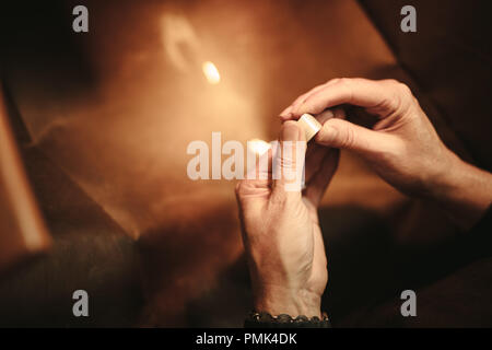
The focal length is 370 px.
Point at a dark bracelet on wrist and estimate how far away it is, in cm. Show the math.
Position in the image: (285, 321)
Edge pixels: (245, 321), (329, 322)
Size in pixels = sqrt((329 - 245)^2 + (322 - 321)^2) = 84 px
Physical size: about 6.9 cm
Distance = focal length * physical size / size in pixels = 370 * 6.9 / 84 = 30.4 cm
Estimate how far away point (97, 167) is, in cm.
40.5
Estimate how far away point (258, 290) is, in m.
0.325
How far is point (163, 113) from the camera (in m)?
0.420
